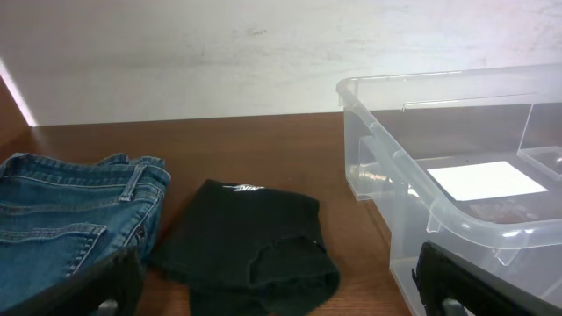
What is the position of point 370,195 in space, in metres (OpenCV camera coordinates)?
(0.116, 0.048, 0.377)

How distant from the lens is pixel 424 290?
0.090 meters

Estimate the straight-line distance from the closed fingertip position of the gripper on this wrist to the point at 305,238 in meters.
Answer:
0.199

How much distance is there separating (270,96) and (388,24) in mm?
274

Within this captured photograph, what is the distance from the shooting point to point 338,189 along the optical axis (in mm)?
404

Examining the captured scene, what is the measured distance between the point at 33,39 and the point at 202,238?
23.02 inches

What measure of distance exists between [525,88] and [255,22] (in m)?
0.450

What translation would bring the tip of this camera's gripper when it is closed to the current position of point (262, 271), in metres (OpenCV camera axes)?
(-0.017, 0.066, 0.156)

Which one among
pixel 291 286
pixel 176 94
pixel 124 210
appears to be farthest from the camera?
pixel 176 94

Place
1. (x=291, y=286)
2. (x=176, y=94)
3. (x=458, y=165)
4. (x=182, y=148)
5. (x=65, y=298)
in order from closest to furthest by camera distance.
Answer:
(x=65, y=298) < (x=291, y=286) < (x=458, y=165) < (x=182, y=148) < (x=176, y=94)

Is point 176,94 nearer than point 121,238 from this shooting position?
No

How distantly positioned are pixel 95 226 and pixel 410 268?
30.9 cm

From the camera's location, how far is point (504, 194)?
368mm

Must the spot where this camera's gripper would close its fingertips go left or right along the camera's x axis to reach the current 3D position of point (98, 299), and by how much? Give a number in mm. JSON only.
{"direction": "left", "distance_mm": 47}

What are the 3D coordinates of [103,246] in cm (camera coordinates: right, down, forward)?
(-17.6, 8.6, 27.8)

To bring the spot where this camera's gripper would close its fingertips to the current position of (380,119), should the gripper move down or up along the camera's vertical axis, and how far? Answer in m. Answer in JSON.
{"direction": "up", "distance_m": 0.088}

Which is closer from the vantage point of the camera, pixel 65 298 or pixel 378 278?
pixel 65 298

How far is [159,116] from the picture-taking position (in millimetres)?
643

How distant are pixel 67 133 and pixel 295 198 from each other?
21.80 inches

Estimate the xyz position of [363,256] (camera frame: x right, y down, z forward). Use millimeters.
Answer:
(86, 104, 301)

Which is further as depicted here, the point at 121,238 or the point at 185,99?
the point at 185,99

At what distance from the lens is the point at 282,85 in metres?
0.612

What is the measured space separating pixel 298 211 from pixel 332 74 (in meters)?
0.374

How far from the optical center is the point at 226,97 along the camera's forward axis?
2.045 feet

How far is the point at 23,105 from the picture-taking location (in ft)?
2.058

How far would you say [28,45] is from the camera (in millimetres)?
563

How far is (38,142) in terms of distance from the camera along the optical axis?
1.905ft
